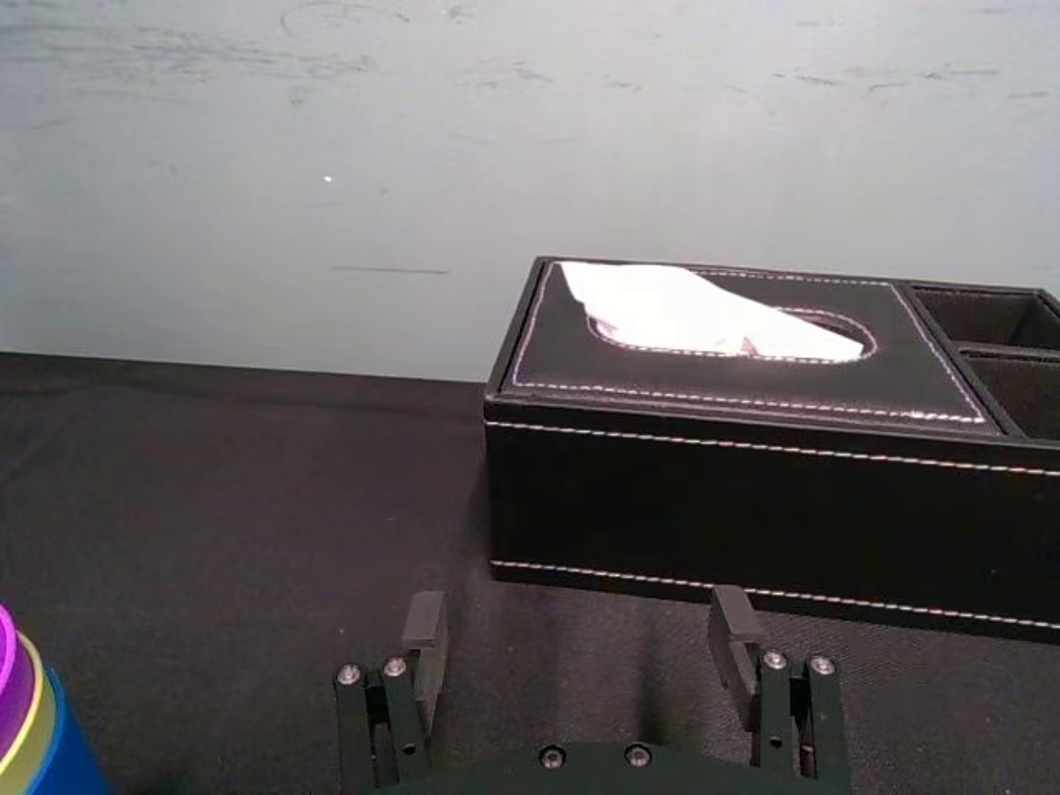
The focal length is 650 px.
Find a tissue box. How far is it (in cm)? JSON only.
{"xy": [881, 487], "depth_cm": 22.1}
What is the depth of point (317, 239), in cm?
64.2
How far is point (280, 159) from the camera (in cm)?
60.1
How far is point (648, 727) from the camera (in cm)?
22.8
